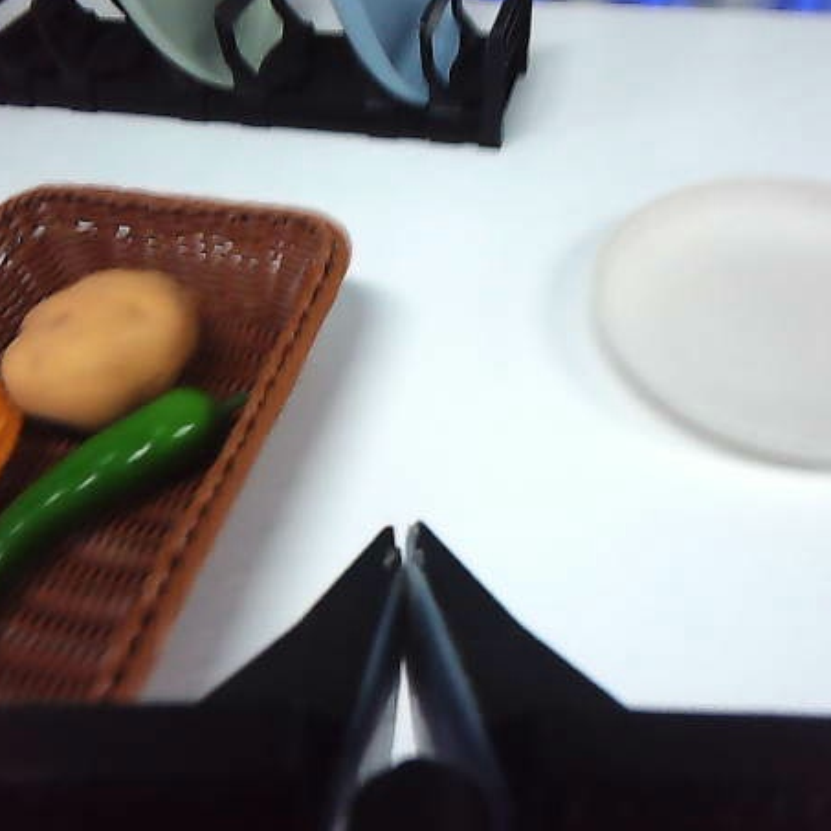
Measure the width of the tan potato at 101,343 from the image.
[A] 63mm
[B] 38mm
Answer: A
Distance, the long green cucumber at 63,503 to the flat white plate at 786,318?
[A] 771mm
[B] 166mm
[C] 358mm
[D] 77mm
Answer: C
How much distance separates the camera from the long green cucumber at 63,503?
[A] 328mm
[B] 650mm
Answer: A
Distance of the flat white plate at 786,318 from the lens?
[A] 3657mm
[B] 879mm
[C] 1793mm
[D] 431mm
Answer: D
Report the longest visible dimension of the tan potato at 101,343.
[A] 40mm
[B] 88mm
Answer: B
